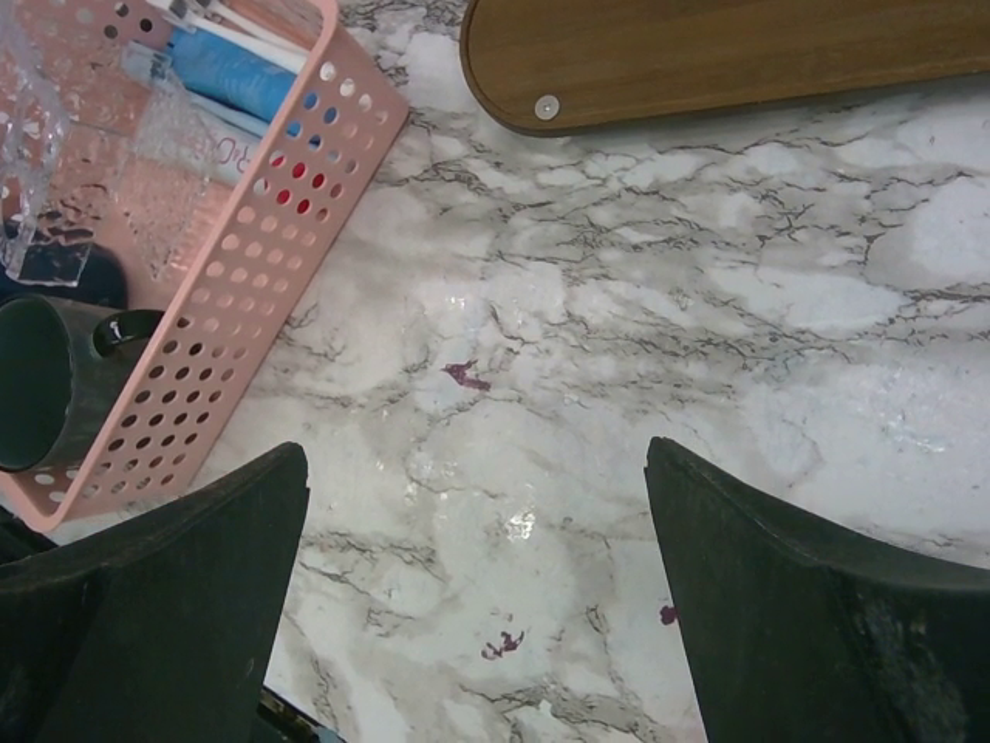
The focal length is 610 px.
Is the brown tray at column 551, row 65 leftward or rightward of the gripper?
Right
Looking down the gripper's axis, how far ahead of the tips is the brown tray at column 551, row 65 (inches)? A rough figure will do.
8 in
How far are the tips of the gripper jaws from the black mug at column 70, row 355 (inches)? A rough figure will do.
10 in
